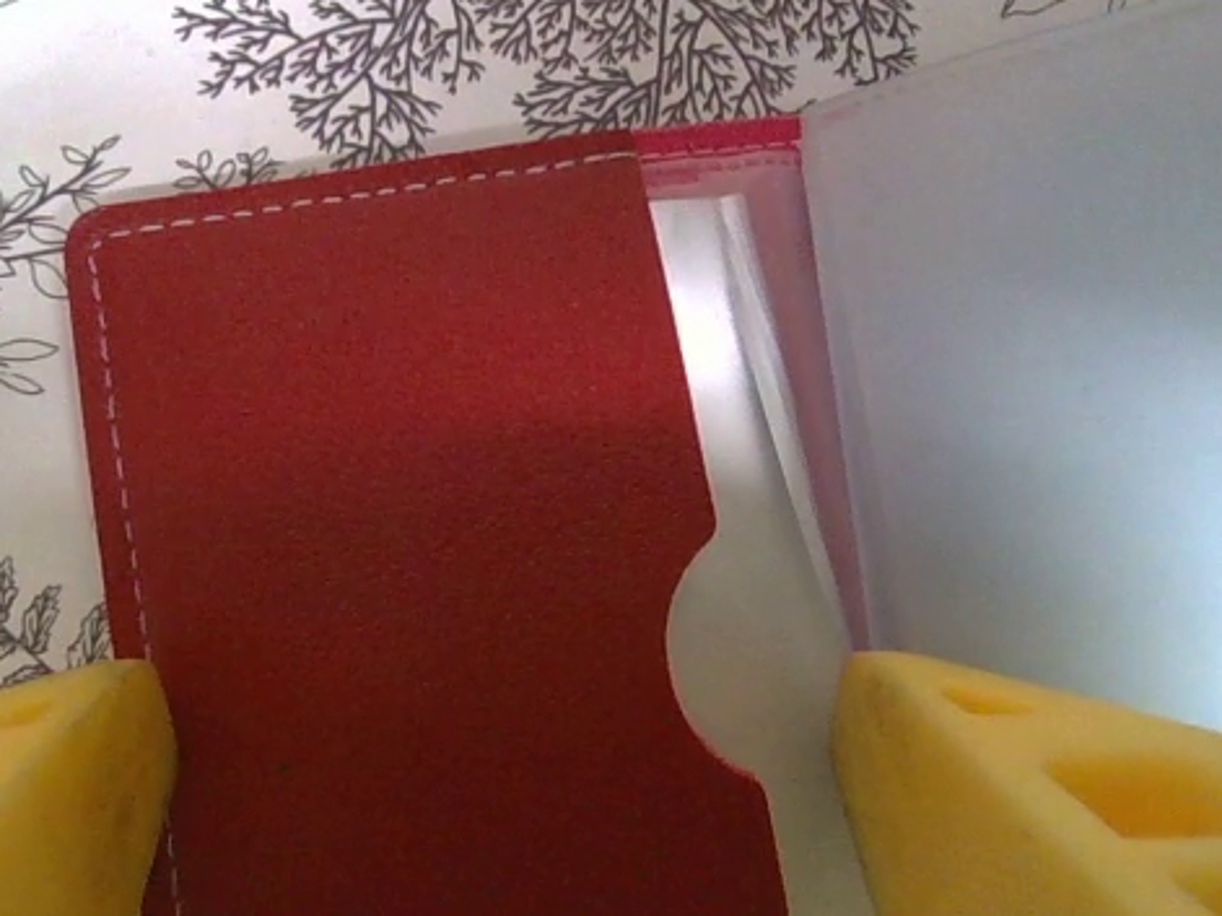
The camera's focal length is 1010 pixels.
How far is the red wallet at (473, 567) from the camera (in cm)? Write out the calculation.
Actual span ≈ 5.8 cm
Edges: (112, 610), (704, 540)
Span in pixels = √((704 - 112)² + (610 - 540)²) = 596 px
Distance from the camera = focal length × actual span / span in pixels = 1010 × 5.8 / 596 = 9.8 cm
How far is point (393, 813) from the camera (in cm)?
9.5
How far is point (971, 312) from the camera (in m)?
0.108
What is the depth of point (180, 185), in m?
0.105
